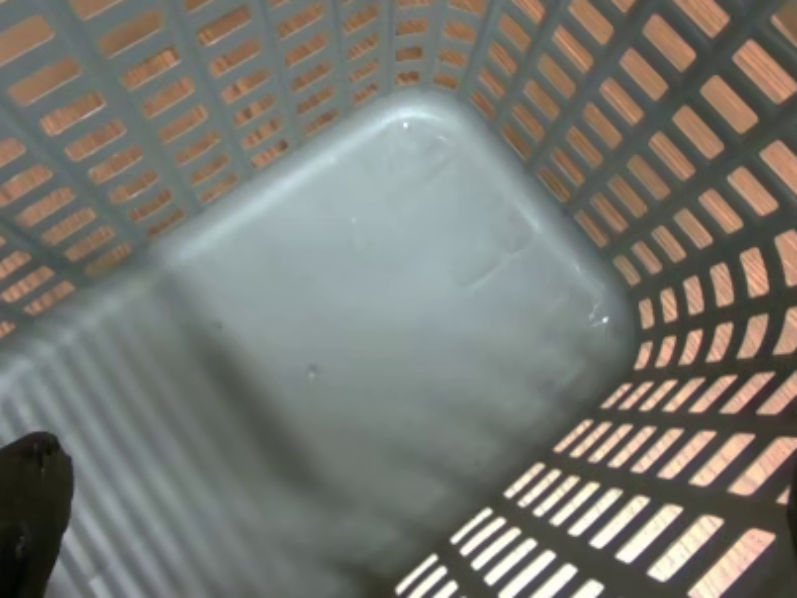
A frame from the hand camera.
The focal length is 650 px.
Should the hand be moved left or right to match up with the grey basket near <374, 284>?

left

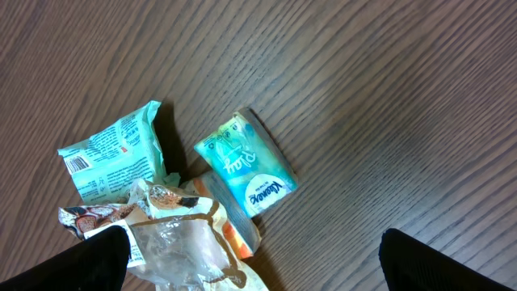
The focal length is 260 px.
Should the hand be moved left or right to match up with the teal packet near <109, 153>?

left

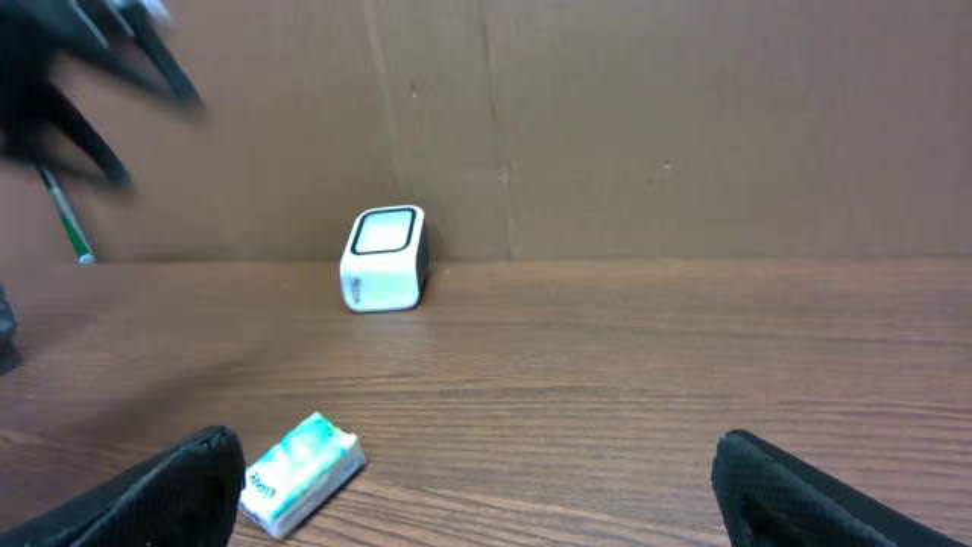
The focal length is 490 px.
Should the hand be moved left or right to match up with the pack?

left

